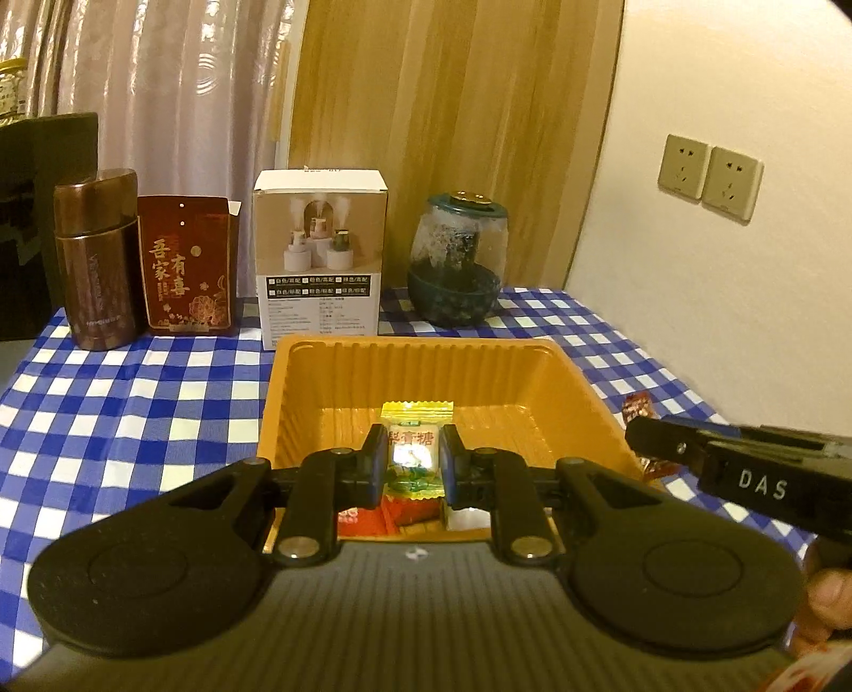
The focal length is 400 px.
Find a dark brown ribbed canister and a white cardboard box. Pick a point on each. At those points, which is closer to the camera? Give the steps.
Dark brown ribbed canister: pixel (96, 209), depth ≈ 30.2 cm
White cardboard box: pixel (303, 296), depth ≈ 41.1 cm
Depths: 30.2 < 41.1
Closer: dark brown ribbed canister
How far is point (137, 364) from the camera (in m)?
0.357
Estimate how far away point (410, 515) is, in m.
0.258
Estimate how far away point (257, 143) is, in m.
1.126
